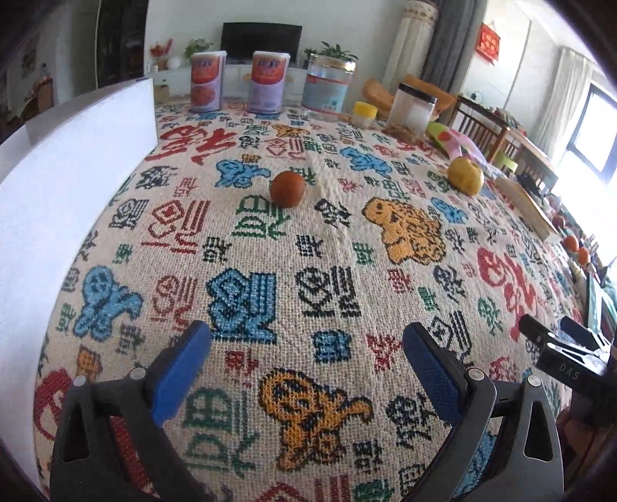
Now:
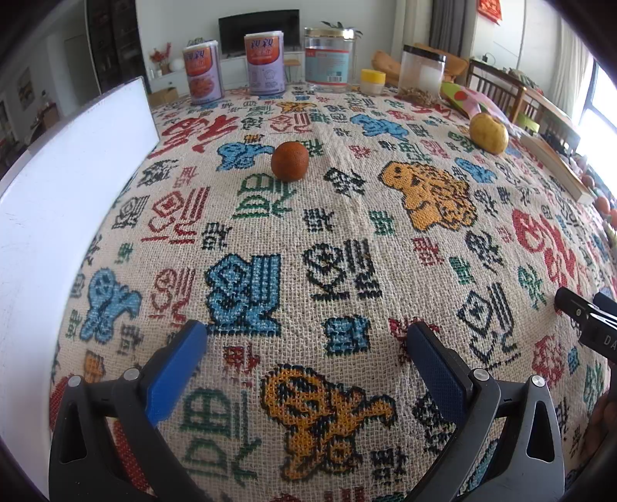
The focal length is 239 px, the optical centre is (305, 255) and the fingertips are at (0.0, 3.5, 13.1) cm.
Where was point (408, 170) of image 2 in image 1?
[388, 207]
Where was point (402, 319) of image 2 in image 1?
[377, 335]
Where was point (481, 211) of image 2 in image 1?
[449, 248]
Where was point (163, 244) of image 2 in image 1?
[165, 251]
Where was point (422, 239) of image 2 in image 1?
[396, 270]
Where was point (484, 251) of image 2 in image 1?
[448, 284]
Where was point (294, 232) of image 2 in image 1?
[288, 255]
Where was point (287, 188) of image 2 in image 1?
[282, 213]
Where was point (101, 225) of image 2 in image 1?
[97, 221]
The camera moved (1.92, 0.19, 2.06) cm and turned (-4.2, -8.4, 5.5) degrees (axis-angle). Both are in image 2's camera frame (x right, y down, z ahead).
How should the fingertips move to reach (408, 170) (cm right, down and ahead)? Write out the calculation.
Match in image 1: (388, 207)
Lens distortion: too large to triangulate
Estimated depth ≈ 19.7 cm
Right of the camera ≈ 9.5 cm
Down from the camera ≈ -7.9 cm
From the fingertips = (right, down, depth) − fingertips = (9.5, -7.9, 19.7) − (0.0, 3.5, 13.1) = (9.5, -11.4, 6.6) cm
Between the fingers? no
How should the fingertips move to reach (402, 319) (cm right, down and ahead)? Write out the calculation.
Match in image 1: (377, 335)
Lens distortion: small
Without the rotation = (377, 335) rotated by (4.2, 8.4, -5.5) degrees = (422, 311)
Disparity in x = 422 − 402 = 20 px
Pixels from centre = 422 − 305 = 117 px
Depth = (focal length × move right − pixels from centre × move ahead) / disparity = (239 × 1.92 − 117 × 2.06) / 20 = (458.88 − 241.02) / 20 = 217.86 / 20 = 10.9 cm
Right of the camera ≈ 4.8 cm
Down from the camera ≈ 3.2 cm
From the fingertips = (right, down, depth) − fingertips = (4.8, 3.2, 10.9) − (0.0, 3.5, 13.1) = (4.8, -0.3, -2.2) cm
Between the fingers? maybe
